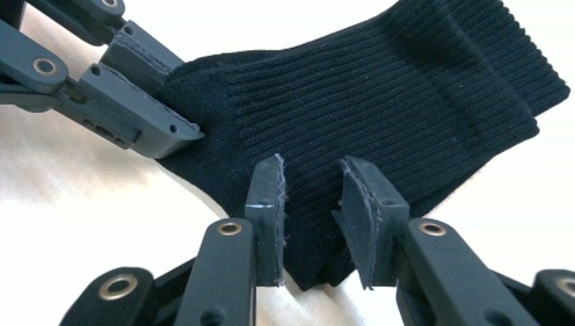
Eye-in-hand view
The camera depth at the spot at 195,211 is 11.8 cm.
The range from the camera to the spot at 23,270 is 10.6 cm.
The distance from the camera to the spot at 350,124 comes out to 10.3 cm.
